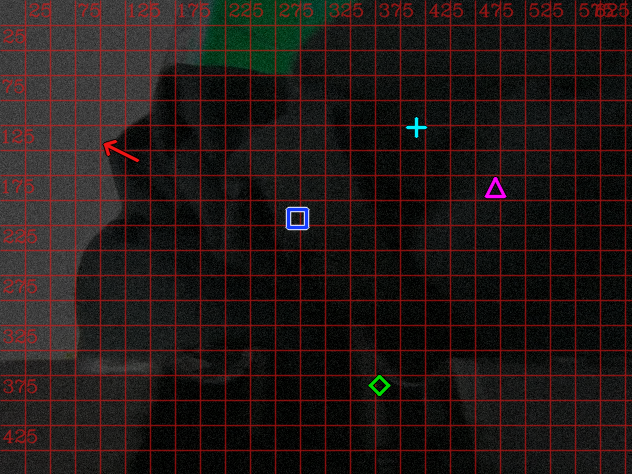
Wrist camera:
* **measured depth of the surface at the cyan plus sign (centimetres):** 12
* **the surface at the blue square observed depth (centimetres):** 10
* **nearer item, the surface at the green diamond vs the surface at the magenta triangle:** surface at the green diamond
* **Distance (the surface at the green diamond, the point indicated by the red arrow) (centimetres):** 47
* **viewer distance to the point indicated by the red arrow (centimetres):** 44
